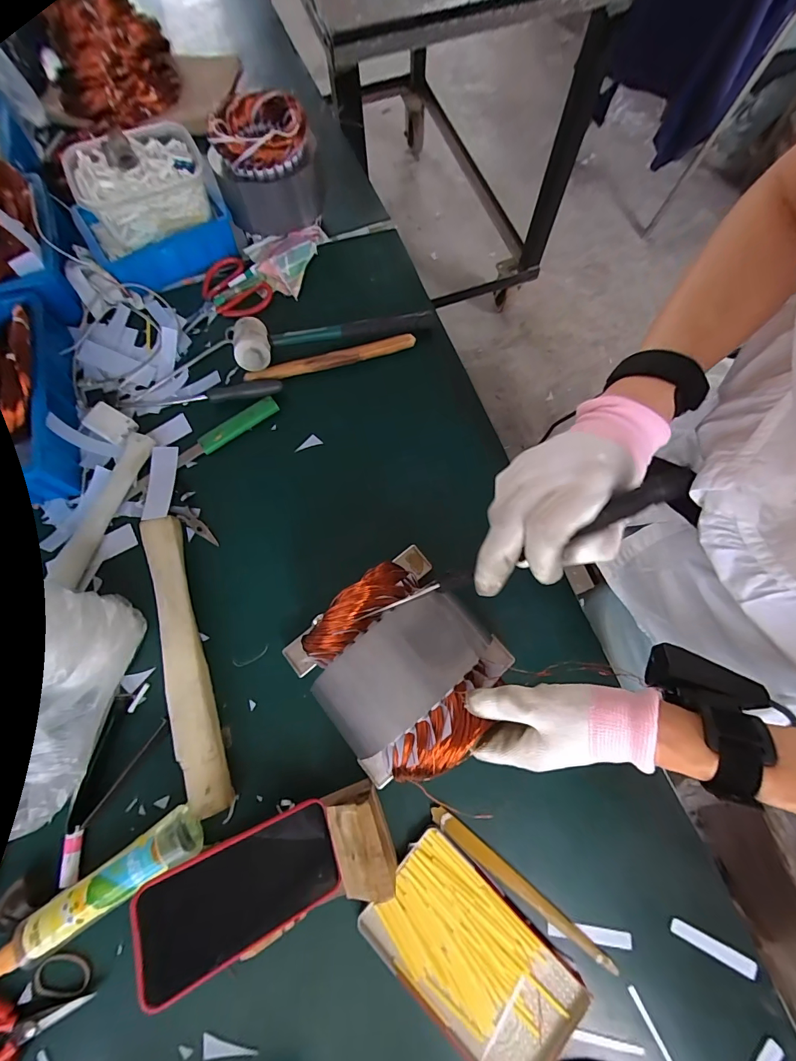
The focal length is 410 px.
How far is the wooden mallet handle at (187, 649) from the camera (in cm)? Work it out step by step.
Edge pixels: (154, 519), (212, 815)
Physical size ≈ 34.6 cm
Size in pixels = sqrt((212 - 154)^2 + (815 - 519)^2) = 302 px
Distance = focal length * physical size / size in pixels = 410 * 34.6 / 302 = 47.0 cm
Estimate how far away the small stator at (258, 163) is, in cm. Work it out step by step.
Edge pixels: (264, 90), (264, 237)
Physical size ≈ 21.1 cm
Size in pixels = 237 - 90 = 147 px
Distance = focal length * physical size / size in pixels = 410 * 21.1 / 147 = 58.9 cm
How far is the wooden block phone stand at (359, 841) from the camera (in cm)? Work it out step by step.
Edge pixels: (348, 786), (375, 903)
Physical size ≈ 11.8 cm
Size in pixels = sqrt((375 - 348)^2 + (903 - 786)^2) = 120 px
Distance = focal length * physical size / size in pixels = 410 * 11.8 / 120 = 40.3 cm
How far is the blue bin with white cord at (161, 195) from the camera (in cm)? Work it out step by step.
Edge pixels: (104, 135), (175, 288)
Physical size ≈ 24.0 cm
Size in pixels = sqrt((175 - 104)^2 + (288 - 135)^2) = 169 px
Distance = focal length * physical size / size in pixels = 410 * 24.0 / 169 = 58.2 cm
